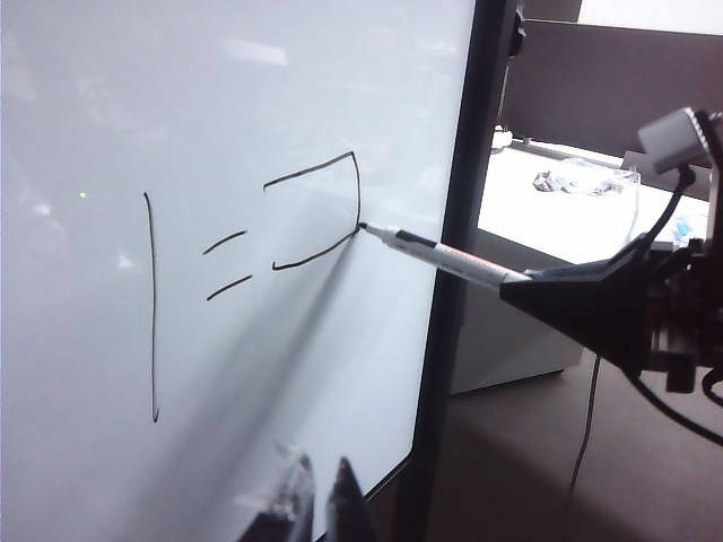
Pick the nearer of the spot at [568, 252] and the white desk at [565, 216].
The spot at [568, 252]
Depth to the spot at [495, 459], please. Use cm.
Approx. 145.0 cm
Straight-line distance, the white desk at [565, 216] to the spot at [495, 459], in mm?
Approx. 757 mm
